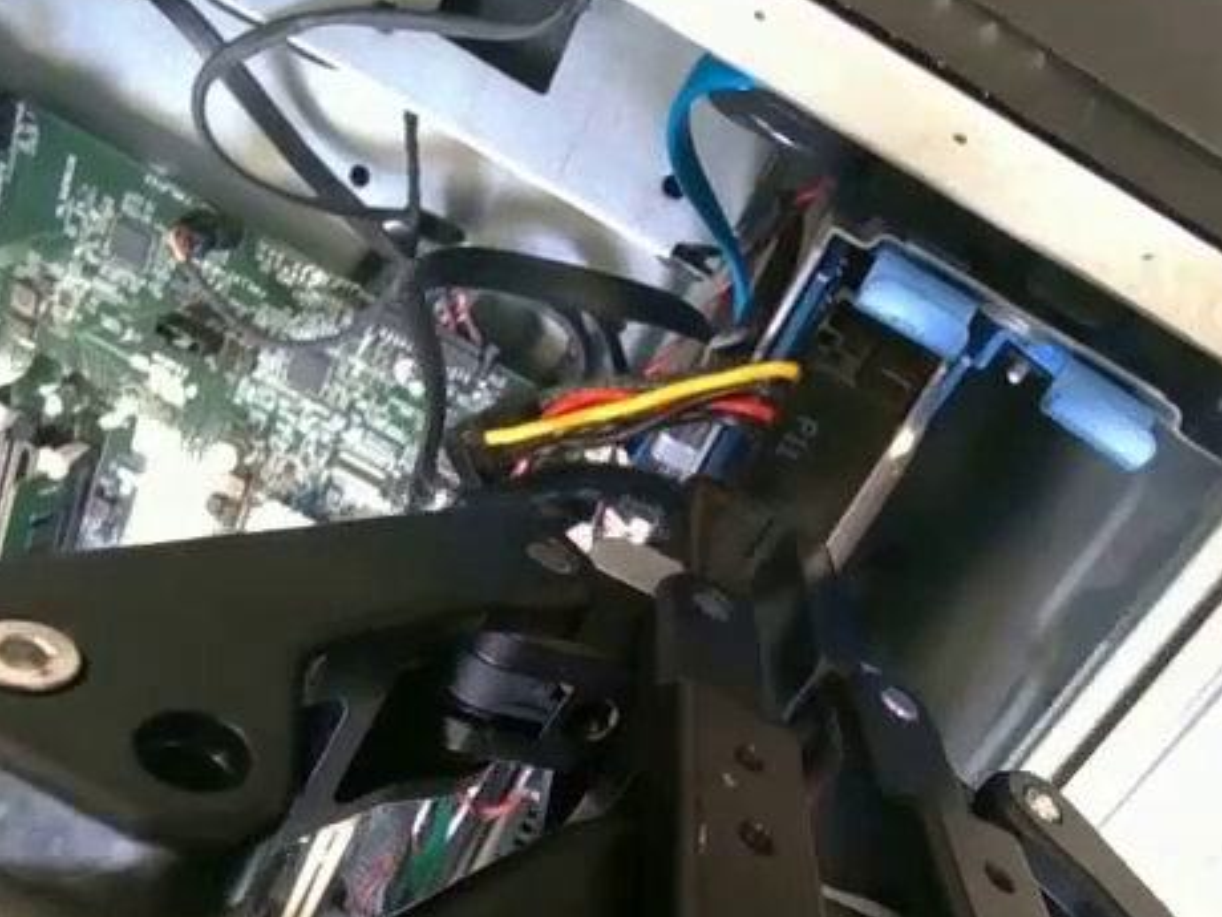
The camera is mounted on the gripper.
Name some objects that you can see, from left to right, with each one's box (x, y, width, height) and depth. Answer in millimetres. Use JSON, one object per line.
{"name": "black cable", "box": [175, 253, 231, 98], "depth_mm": 299}
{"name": "black cable", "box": [481, 462, 207, 62], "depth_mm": 150}
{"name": "black cable", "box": [545, 306, 58, 71], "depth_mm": 297}
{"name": "blue drive bracket", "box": [853, 245, 127, 116], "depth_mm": 146}
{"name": "blue drive bracket", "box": [1041, 356, 117, 117], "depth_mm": 149}

